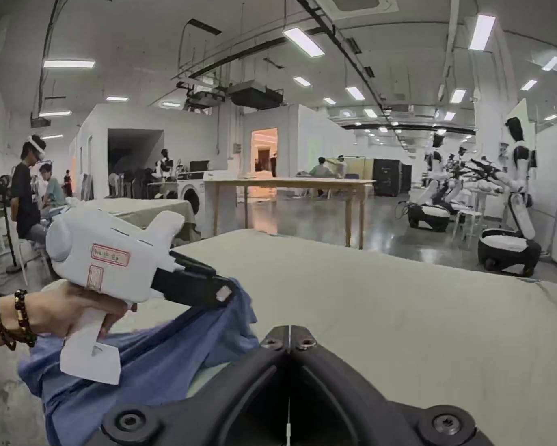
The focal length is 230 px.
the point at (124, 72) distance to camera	5.220 m
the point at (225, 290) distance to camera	0.287 m
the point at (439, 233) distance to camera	3.006 m
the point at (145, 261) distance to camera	0.210 m
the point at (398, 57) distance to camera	5.613 m
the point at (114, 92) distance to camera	5.229 m
